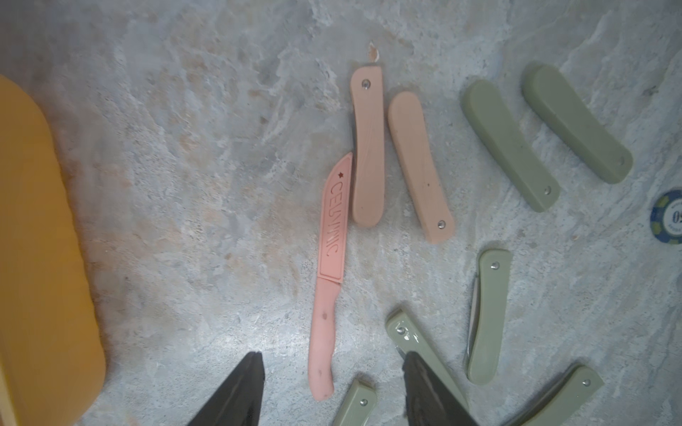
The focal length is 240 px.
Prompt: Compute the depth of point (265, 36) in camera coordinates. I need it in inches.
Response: 6.5

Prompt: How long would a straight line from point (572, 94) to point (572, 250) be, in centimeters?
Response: 10.9

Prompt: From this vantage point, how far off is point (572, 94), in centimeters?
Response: 16.9

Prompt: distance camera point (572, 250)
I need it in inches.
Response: 7.4

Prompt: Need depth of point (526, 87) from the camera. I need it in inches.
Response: 6.7

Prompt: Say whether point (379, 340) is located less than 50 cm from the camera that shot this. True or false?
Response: true

